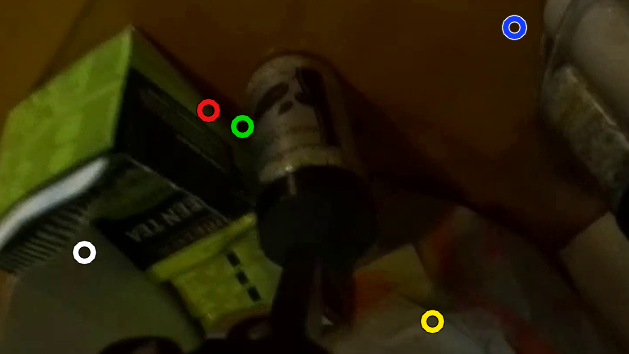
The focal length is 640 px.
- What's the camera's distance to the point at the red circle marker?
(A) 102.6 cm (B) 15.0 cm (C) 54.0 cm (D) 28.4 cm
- D
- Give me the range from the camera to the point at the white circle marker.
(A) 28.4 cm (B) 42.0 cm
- A
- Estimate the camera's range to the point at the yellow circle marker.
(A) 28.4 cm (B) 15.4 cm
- A
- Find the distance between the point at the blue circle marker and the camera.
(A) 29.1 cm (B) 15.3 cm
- A
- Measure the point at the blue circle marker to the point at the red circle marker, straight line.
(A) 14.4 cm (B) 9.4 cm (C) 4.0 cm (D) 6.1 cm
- A
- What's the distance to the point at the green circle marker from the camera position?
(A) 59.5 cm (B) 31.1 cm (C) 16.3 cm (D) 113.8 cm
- B
